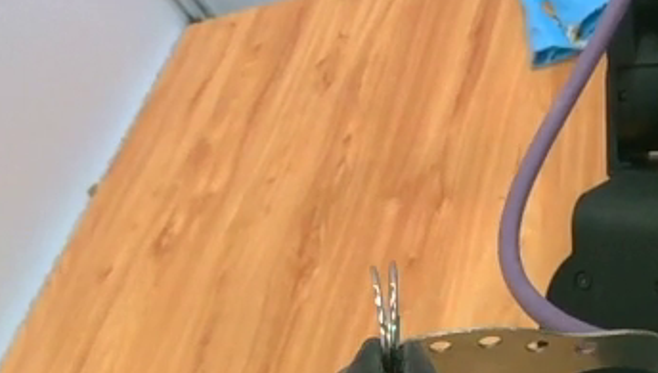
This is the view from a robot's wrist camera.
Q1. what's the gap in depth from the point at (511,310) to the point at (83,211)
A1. About 38.9cm

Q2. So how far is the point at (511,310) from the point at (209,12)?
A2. About 74.0cm

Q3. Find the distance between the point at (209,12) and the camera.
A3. About 115.9cm

